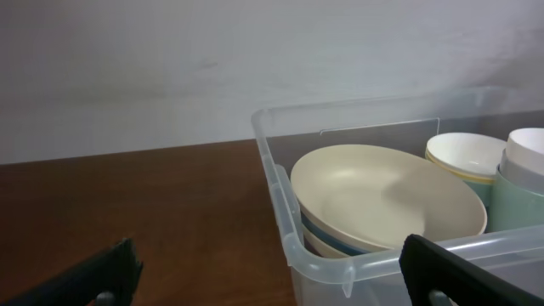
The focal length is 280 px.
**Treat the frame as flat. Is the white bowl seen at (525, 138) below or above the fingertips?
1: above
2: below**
1

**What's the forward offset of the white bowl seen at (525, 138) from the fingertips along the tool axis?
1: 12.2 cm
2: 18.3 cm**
2

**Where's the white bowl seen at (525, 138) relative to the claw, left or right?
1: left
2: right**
2

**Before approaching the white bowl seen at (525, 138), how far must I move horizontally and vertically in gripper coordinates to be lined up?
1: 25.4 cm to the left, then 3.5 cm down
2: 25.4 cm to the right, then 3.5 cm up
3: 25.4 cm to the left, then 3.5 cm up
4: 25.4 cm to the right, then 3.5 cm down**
4

